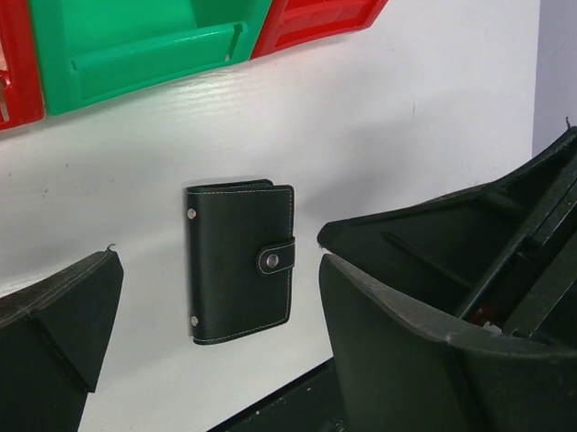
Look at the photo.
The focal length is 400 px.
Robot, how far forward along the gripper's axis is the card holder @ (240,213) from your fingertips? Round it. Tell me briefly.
Looks like 8 centimetres.
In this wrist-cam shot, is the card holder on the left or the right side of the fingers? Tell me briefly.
The answer is right.
